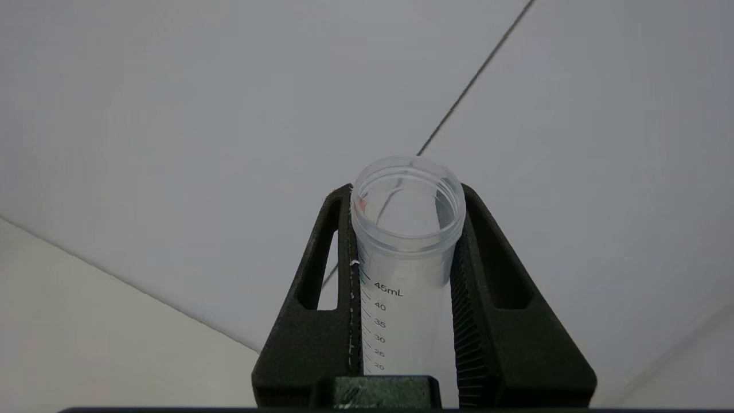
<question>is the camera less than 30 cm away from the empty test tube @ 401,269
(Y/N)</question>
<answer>Y</answer>
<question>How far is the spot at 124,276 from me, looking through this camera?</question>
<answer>about 43.2 cm</answer>
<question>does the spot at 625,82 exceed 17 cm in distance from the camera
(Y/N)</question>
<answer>Y</answer>
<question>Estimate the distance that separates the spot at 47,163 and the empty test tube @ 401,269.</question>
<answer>about 42.9 cm</answer>
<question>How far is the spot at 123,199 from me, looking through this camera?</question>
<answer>about 39.7 cm</answer>
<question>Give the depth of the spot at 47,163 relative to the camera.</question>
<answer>about 38.4 cm</answer>
